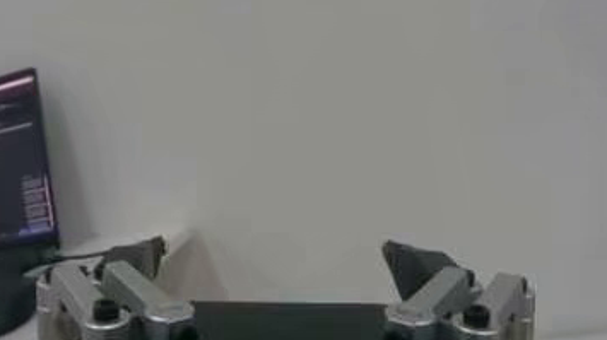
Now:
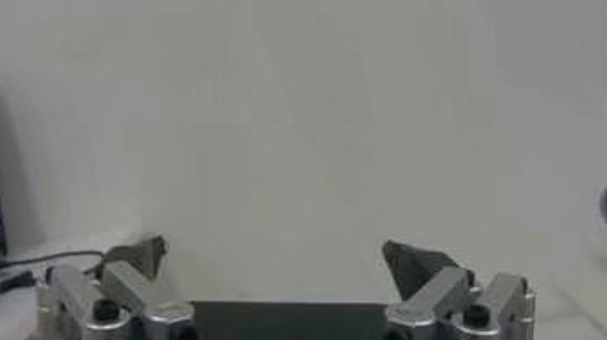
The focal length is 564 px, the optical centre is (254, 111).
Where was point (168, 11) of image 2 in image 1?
[219, 15]
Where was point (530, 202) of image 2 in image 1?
[582, 213]
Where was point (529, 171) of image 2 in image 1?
[581, 182]
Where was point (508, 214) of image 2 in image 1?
[559, 224]
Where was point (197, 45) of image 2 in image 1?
[247, 49]
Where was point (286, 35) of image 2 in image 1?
[335, 40]
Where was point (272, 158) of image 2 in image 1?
[319, 162]
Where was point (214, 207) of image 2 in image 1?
[261, 209]
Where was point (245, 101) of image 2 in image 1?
[293, 105]
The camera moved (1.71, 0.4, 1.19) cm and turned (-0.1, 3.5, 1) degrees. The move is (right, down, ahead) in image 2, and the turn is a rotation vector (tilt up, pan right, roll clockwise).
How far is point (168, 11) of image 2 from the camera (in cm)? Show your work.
Match in image 1: (219, 15)
Lens distortion: small
Without the rotation = (219, 15) rotated by (0.1, -3.5, -1) degrees = (183, 14)
Parallax in x = 183 − 168 = 15 px
Pixels from centre = 183 − 254 = -71 px
Depth = (focal length × move right − pixels from centre × move ahead) ÷ parallax = (564 × 1.71 − (-71) × 1.19) ÷ 15 = (964.44 − (-84.49)) ÷ 15 = 1048.93 ÷ 15 = 69.9 cm
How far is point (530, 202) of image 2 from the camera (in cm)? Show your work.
Match in image 1: (582, 213)
Lens distortion: small
Without the rotation = (582, 213) rotated by (0.1, -3.5, -1) degrees = (539, 203)
Parallax in x = 539 − 530 = 9 px, too small to triangulate
Depth ≈ 63.2 cm
